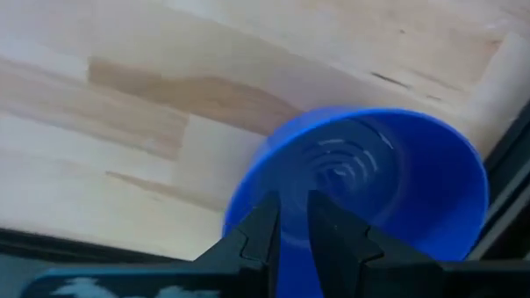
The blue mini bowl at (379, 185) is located 7 cm from the end effector's fingertips.
